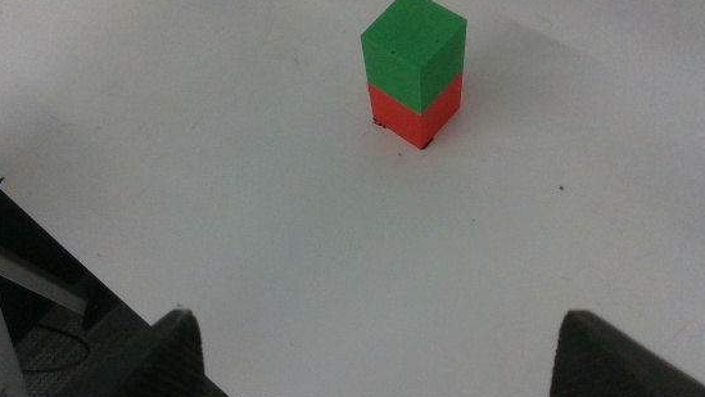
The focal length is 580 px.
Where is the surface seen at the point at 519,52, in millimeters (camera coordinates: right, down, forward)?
(138, -121, 485)

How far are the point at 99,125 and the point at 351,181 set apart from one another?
23.5 centimetres

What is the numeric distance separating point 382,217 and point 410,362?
4.27 inches

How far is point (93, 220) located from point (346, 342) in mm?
233

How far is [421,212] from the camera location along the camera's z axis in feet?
1.43

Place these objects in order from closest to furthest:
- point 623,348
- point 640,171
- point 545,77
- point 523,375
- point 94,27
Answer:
point 623,348
point 523,375
point 640,171
point 545,77
point 94,27

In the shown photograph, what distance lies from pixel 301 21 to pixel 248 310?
267 millimetres

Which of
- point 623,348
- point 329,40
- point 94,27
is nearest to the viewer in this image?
point 623,348

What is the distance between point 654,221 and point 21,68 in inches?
22.14

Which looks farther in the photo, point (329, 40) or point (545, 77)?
point (329, 40)

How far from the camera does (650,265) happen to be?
1.306 ft

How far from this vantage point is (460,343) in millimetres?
393

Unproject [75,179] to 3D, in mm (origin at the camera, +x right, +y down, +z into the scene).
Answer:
(-235, -16, 492)

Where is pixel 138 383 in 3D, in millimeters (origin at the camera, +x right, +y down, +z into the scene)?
(-32, 28, 87)

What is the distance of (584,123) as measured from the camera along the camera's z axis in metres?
0.45

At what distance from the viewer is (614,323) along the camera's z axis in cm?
38.5

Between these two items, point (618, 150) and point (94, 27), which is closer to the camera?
point (618, 150)

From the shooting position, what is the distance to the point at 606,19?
0.49m

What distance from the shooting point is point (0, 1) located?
23.41 inches

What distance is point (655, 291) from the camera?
1.281 feet

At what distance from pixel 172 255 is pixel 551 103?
0.32m

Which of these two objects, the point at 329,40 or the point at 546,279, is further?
the point at 329,40

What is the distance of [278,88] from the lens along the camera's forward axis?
50.3cm
